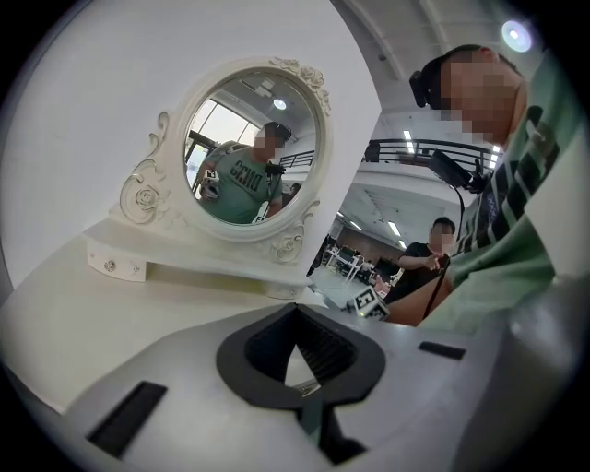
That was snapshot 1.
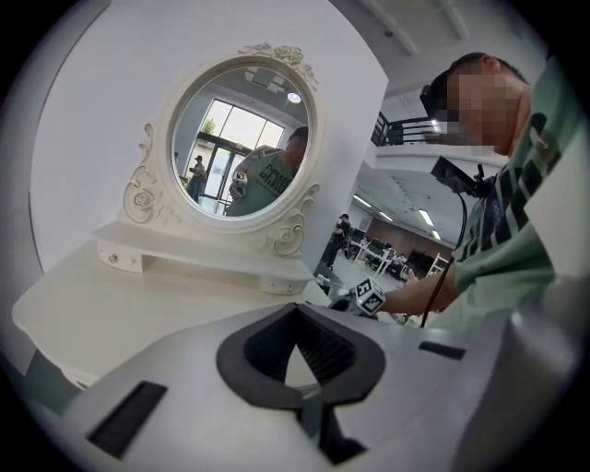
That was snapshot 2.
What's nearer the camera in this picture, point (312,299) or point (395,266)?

Point (312,299)

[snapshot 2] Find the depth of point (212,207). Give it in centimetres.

Roughly 41.6 centimetres

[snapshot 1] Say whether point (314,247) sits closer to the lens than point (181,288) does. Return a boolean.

False

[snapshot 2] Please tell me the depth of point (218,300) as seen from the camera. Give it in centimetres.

Roughly 35.0 centimetres

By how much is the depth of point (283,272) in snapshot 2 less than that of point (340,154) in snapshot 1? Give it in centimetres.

11.5 centimetres

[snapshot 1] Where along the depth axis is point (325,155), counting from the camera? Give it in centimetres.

Roughly 52.2 centimetres

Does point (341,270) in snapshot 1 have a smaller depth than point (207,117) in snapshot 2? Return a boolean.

False

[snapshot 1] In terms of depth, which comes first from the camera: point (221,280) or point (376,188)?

Point (221,280)

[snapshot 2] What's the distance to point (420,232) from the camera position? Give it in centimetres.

Roughly 430.8 centimetres

